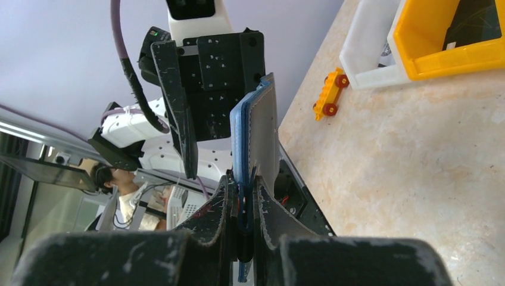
[INFO] depth at the white bin at (377, 12): 0.438 m
[INFO] fingertip-to-white bin at (377, 12) lateral offset: Right: 0.220 m
